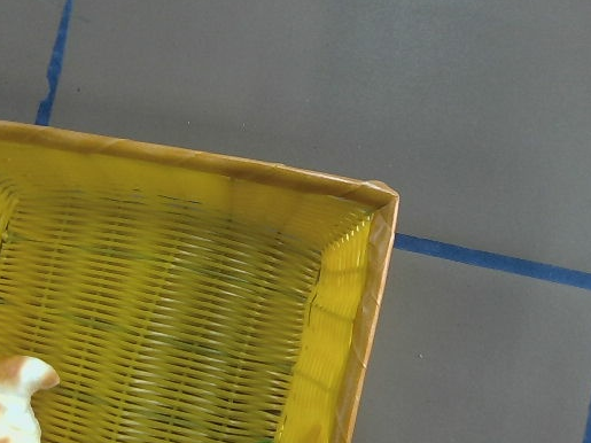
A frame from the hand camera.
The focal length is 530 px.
Operator: Camera distance of pixel (293,285)? Measure in inches. Tell me briefly.
Robot: Approximately 13.5 inches.
Operator: Could you check which is nearer to the camera, pixel (24,118) or pixel (380,250)? Tell me briefly.
Robot: Closer: pixel (380,250)
Operator: From the camera, how far is pixel (327,61)? Measure in inches. Answer in a sentence.
Robot: It's roughly 14.2 inches from the lens.
Operator: Pixel (138,157): more than 7.3 inches from the lens or not? Answer yes or no.
Robot: yes
